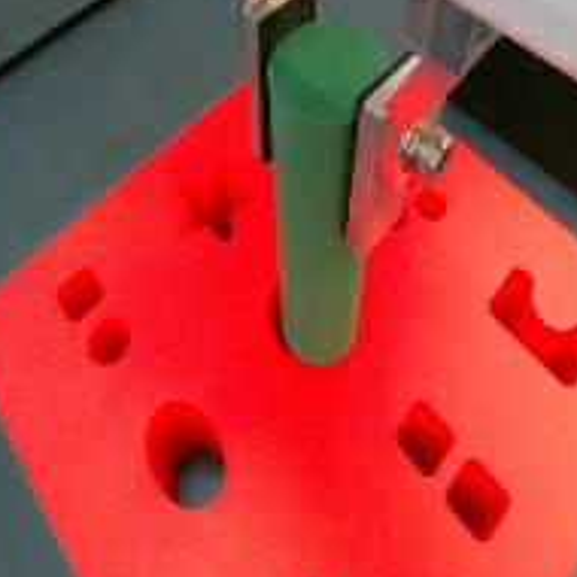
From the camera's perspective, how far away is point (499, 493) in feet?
0.585

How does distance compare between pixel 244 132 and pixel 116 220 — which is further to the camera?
pixel 244 132

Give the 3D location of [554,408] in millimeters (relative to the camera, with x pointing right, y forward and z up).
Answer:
(106, 188, -36)

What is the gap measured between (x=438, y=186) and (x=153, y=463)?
16.3cm

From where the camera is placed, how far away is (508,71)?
288mm

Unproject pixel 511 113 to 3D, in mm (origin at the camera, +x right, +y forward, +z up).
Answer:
(143, 300, 84)

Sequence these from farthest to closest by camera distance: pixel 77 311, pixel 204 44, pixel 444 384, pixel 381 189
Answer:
pixel 204 44, pixel 77 311, pixel 444 384, pixel 381 189

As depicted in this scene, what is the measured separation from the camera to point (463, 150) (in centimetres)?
24.3

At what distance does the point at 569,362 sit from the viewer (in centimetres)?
21.0

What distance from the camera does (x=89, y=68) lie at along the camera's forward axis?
0.351m

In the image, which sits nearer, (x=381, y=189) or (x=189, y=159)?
(x=381, y=189)

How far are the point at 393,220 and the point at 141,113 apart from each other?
0.248 meters

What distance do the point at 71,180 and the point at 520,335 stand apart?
0.273 meters

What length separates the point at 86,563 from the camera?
0.554 feet

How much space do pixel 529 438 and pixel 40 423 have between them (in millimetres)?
192

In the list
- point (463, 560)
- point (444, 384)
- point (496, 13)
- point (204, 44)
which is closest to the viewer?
point (496, 13)

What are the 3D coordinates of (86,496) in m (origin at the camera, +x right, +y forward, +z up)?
(-0.075, 0.178, -0.058)

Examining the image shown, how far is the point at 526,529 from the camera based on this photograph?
0.170 metres

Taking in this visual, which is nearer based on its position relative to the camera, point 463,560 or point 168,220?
point 463,560

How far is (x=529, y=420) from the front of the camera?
18.6 centimetres

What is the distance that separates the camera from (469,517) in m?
0.198

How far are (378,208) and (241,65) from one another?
0.254m

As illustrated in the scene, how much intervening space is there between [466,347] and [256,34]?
0.433 feet
